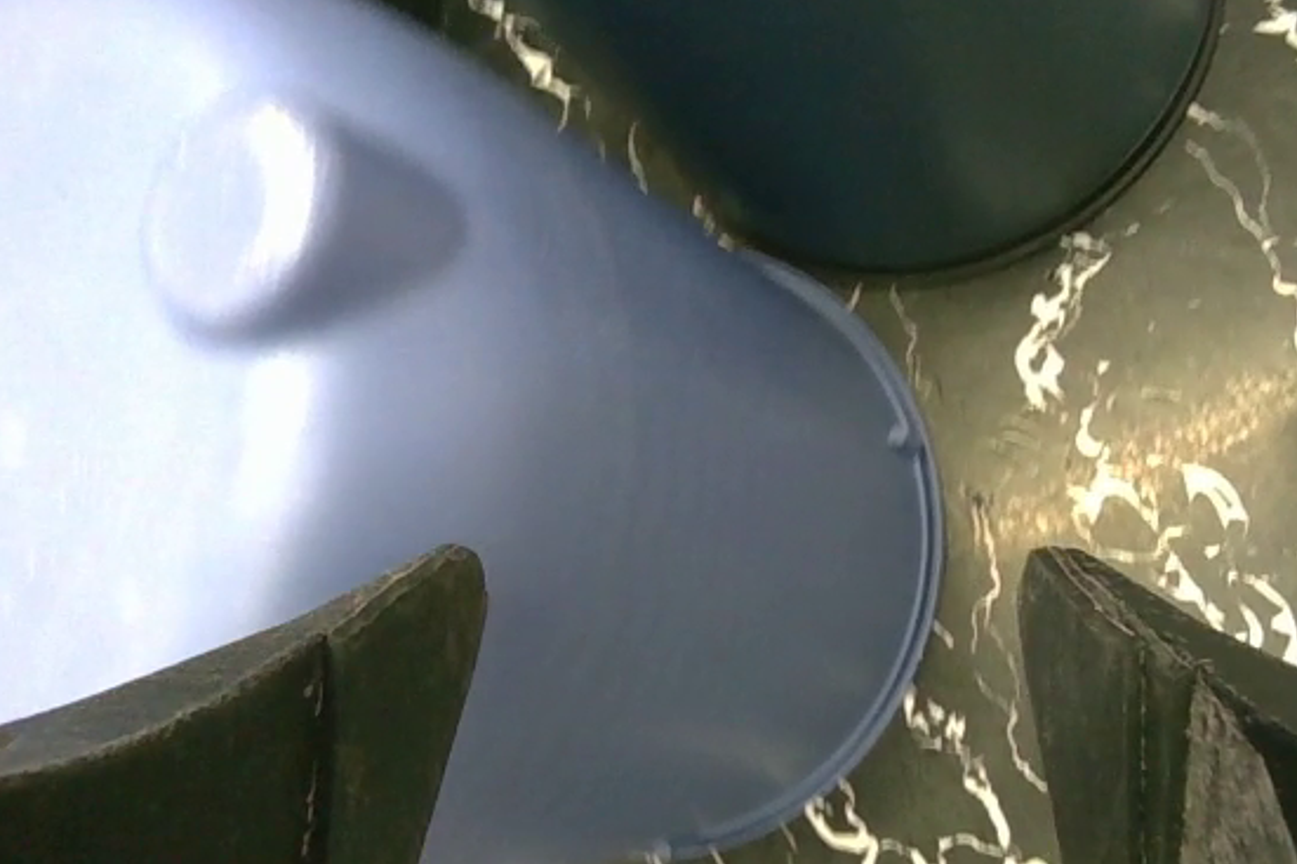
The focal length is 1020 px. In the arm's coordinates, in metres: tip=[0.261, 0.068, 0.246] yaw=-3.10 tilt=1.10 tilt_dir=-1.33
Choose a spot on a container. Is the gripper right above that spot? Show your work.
Container: at (257, 328)
Going straight down, the gripper lands at: (1009, 609)
Gap right in the image ~ -0.063 m
Gap up in the image ~ 0.035 m
Image right, in the arm's axes = (cos(yaw), sin(yaw)) = (cos(-3.10), sin(-3.10)) = (-0.999, -0.042)
Image up, in the arm's axes = (-sin(yaw), cos(yaw)) = (0.042, -0.999)
Move = gap right * image right + gap up * image up = -0.063 * (-0.999, -0.042) + 0.035 * (0.042, -0.999) = (0.064, -0.032) m
Target = tip + move = (0.261, 0.068) + (0.064, -0.032) = (0.325, 0.036) m
Length of the move = sqrt(0.064**2 + (-0.032)**2) = 0.072 m
Lined up (within 0.02 m)? 0.072 >= 0.02, so no
